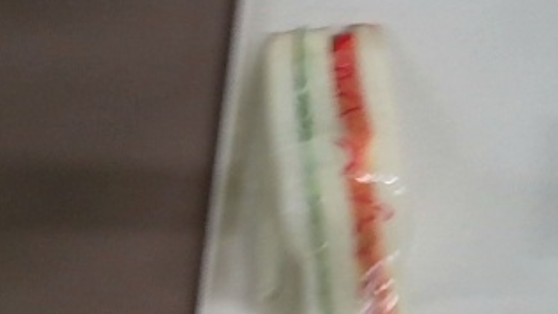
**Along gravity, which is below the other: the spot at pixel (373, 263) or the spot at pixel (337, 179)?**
spot at pixel (337, 179)

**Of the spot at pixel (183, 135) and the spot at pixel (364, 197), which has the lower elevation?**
spot at pixel (183, 135)

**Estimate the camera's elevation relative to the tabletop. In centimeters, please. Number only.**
30.1

